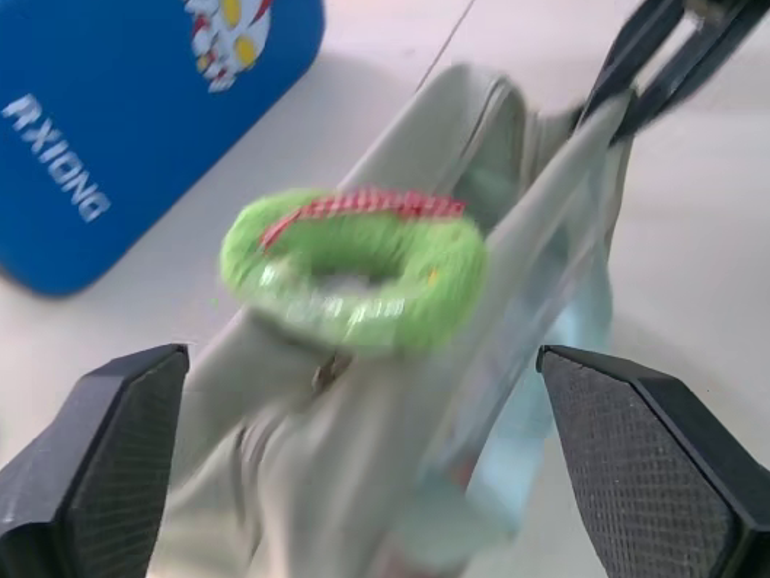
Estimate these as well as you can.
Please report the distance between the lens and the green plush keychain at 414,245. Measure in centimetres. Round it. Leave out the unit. 16
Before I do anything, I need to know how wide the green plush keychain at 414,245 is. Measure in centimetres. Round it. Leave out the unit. 7
